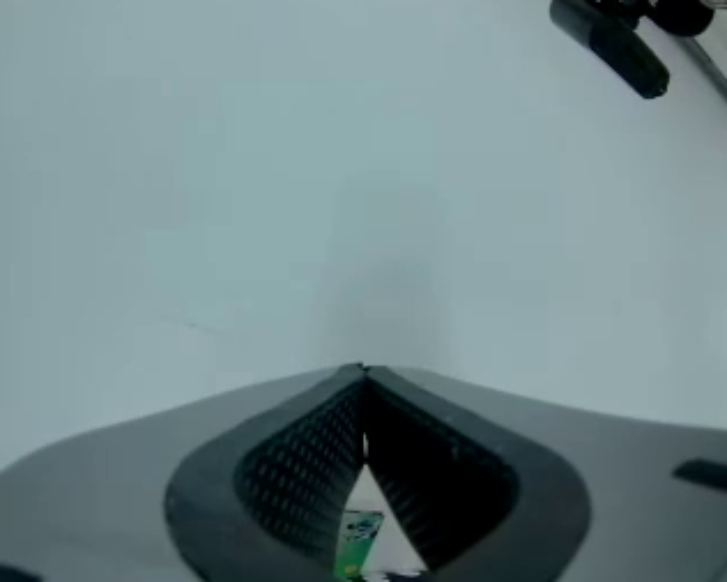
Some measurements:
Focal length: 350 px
Prompt: Between pixel (258, 267) and pixel (610, 350), how much farther out is the latter in centimeters?
Response: 25.8

Prompt: Is pixel (458, 247) nearer to the camera than pixel (261, 341), or the other way round?
Response: pixel (261, 341)

Prompt: checking depth order, pixel (672, 72) or pixel (355, 93) nearer the camera?
Response: pixel (355, 93)

Prompt: Please give distance of pixel (458, 247) from pixel (261, 341). Use centimeters.
Response: 39.0

